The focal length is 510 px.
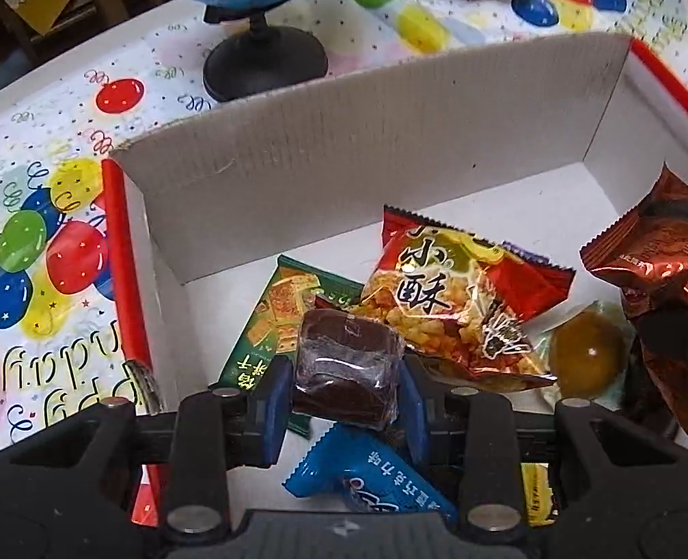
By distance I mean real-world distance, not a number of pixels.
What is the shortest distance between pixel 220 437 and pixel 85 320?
22.9 centimetres

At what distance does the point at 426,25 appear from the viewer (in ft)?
1.193

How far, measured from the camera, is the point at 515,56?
0.225 metres

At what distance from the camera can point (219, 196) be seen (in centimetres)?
23.5

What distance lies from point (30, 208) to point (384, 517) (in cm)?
35.0

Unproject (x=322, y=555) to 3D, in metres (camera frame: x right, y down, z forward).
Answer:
(-0.003, 0.034, 0.056)

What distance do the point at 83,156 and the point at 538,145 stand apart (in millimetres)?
315

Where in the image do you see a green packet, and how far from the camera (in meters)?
(275, 317), 0.256 meters

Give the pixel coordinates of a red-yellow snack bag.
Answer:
(460, 310)

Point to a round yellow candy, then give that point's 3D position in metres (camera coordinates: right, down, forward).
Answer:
(586,355), at (0.117, 0.038, 0.228)

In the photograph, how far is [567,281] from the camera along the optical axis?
234mm

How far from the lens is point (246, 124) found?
207mm

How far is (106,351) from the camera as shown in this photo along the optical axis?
0.863 ft

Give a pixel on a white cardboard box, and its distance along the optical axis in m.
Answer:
(350, 132), 0.232 m

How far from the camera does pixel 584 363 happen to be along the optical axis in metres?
0.227

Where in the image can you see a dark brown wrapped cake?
[347, 368]

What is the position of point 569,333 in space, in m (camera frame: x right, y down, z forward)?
(0.112, 0.028, 0.238)

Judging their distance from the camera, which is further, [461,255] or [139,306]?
[461,255]

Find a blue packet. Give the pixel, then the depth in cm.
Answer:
(364, 481), 18.9 cm

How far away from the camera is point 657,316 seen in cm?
16.4

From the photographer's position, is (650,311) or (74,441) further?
(650,311)

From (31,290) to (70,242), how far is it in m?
0.041

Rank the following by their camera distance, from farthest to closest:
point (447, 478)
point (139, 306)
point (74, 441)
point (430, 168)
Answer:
1. point (430, 168)
2. point (447, 478)
3. point (139, 306)
4. point (74, 441)
